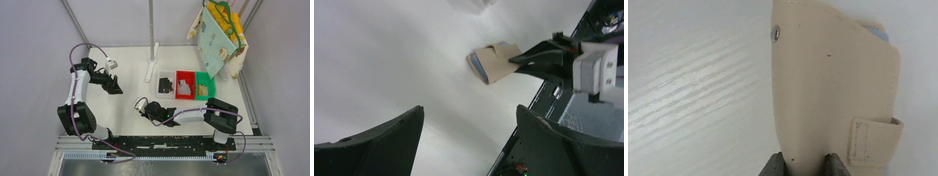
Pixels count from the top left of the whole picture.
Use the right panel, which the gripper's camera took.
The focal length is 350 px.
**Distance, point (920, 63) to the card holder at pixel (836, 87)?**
Estimated: 3.1 inches.

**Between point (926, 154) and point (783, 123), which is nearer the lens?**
Point (783, 123) is closer.

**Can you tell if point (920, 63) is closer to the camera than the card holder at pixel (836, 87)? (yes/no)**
No

